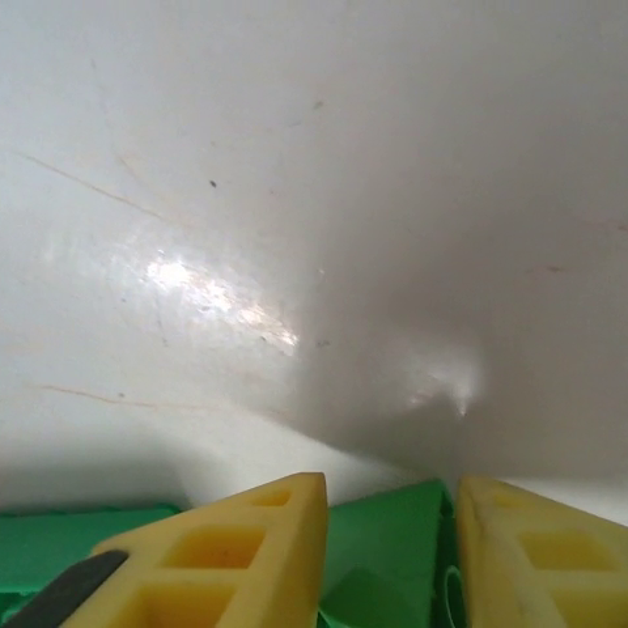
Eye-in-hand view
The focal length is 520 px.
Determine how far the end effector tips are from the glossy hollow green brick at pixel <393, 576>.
1.4 cm

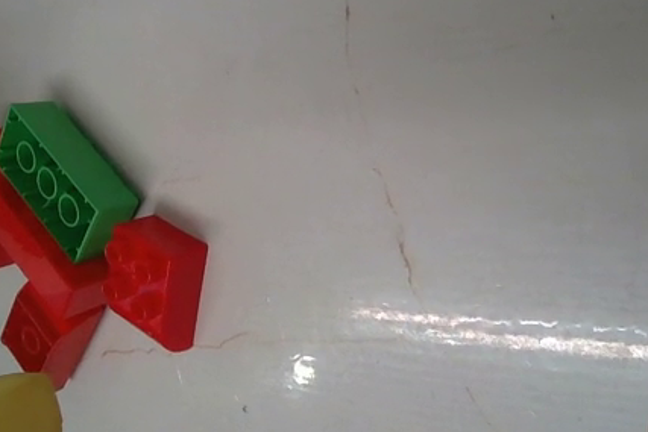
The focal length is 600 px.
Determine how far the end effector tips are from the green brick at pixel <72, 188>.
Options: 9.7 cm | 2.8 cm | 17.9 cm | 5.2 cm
17.9 cm

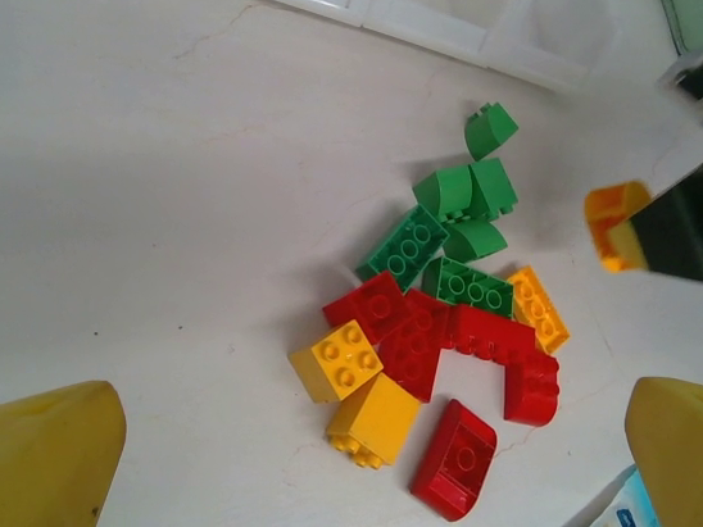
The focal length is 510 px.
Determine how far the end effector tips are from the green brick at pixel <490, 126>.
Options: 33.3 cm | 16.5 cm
33.3 cm

